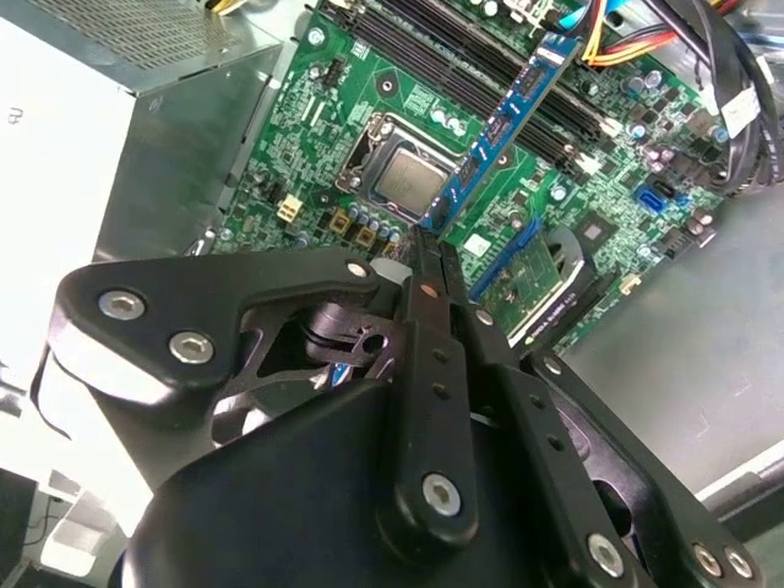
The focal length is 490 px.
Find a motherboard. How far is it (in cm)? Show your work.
Position in the image: (597, 196)
Endpoints: (281, 91), (714, 235)
Span in pixels = √((714 − 281)² + (235 − 91)²) = 456 px
Physical span ≈ 25.3 cm
Depth = focal length × physical span ÷ span in pixels = 490 × 25.3 ÷ 456 = 27.2 cm
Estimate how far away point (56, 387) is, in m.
0.07
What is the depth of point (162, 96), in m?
0.15
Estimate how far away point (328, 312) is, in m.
0.11
